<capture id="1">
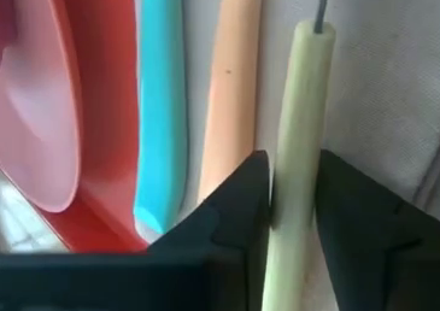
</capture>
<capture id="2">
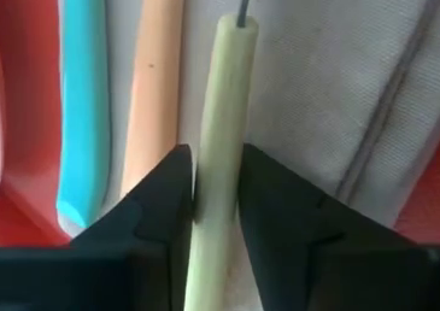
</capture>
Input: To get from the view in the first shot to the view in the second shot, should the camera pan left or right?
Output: right
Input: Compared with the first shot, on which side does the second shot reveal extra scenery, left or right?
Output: right
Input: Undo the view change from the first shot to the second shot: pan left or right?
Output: left
